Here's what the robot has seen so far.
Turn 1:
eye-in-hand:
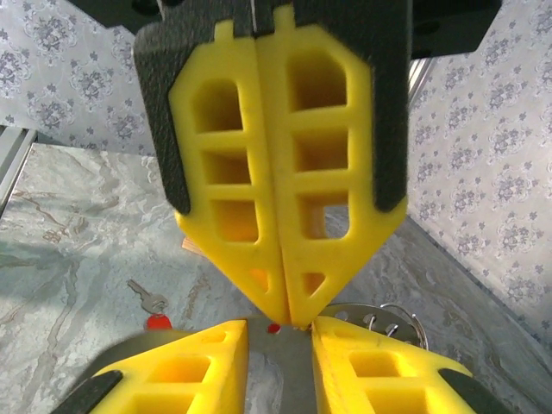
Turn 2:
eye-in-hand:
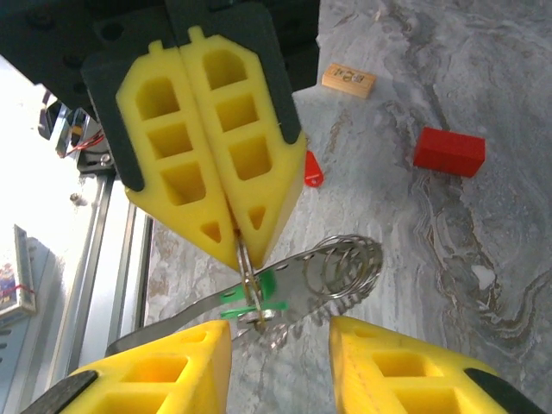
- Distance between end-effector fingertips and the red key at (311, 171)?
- 0.263 m
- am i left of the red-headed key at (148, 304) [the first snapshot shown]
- no
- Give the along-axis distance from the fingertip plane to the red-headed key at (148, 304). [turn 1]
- 0.203 m
